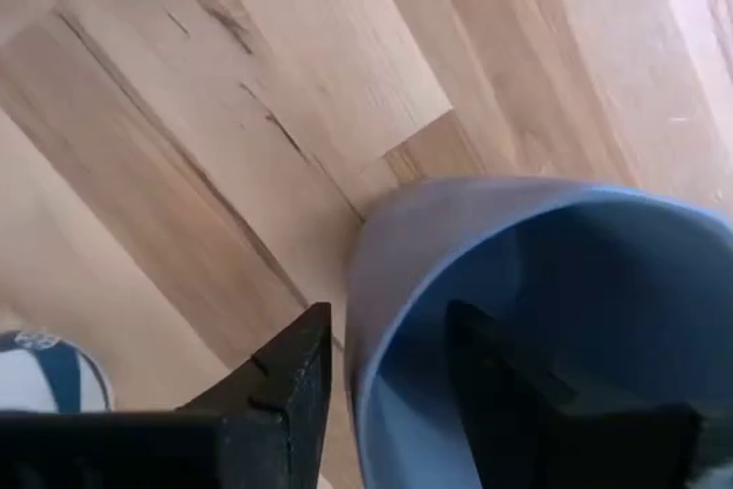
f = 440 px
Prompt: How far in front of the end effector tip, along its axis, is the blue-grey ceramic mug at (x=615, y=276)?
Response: 15 mm

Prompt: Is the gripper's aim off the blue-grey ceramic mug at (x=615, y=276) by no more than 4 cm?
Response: No

